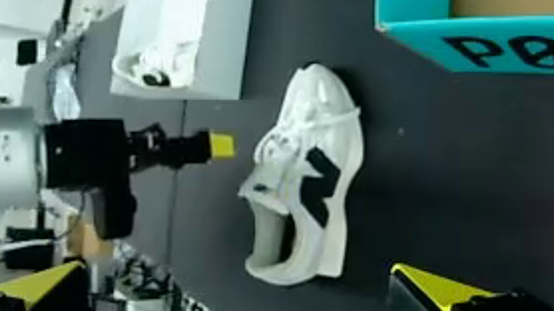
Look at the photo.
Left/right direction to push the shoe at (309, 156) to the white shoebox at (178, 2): left.
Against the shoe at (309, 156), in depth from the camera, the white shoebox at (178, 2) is farther.
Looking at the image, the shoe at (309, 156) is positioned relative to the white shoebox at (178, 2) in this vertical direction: down.
